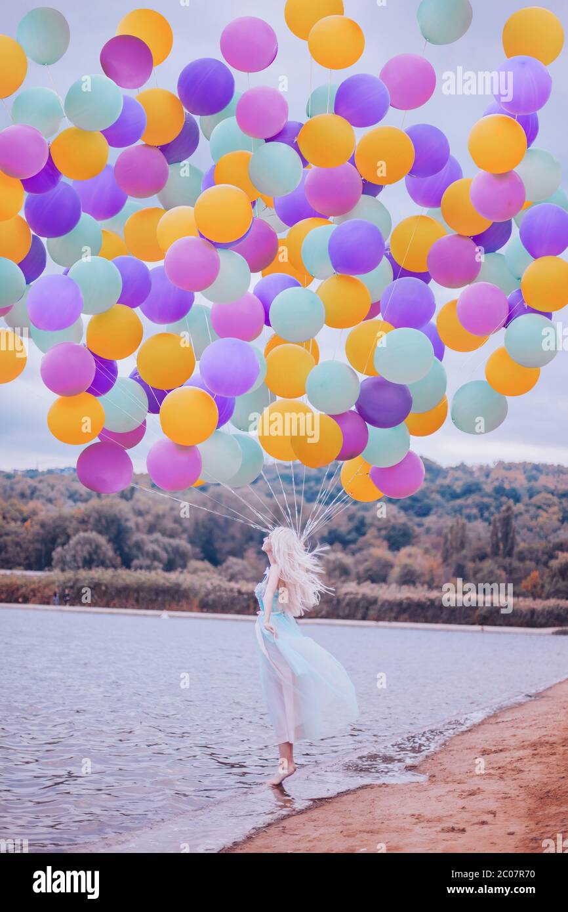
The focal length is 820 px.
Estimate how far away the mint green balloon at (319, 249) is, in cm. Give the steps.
Opposite edges: (320, 225), (319, 280)
True size ≈ 39.8 cm
Size in the image = √((320 − 319)² + (280 − 225)²) = 55 px
Distance from the camera = focal length × true size ÷ size in the image = 820 × 39.8 ÷ 55 = 593.4 cm
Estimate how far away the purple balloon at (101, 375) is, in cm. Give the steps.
Opposite edges: (102, 357), (98, 397)
True size ≈ 29.7 cm
Size in the image = √((102 − 98)² + (397 − 357)²) = 40 px
Distance from the camera = focal length × true size ÷ size in the image = 820 × 29.7 ÷ 40 = 608.9 cm
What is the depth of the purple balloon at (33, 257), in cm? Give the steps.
Opposite edges: (43, 243), (25, 281)
True size ≈ 31.9 cm
Size in the image = √((43 − 25)² + (281 − 243)²) = 42 px
Distance from the camera = focal length × true size ÷ size in the image = 820 × 31.9 ÷ 42 = 622.8 cm
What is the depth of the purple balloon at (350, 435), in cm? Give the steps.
Opposite edges: (349, 410), (349, 459)
True size ≈ 36.6 cm
Size in the image = 459 − 410 = 49 px
Distance from the camera = focal length × true size ÷ size in the image = 820 × 36.6 ÷ 49 = 612.5 cm
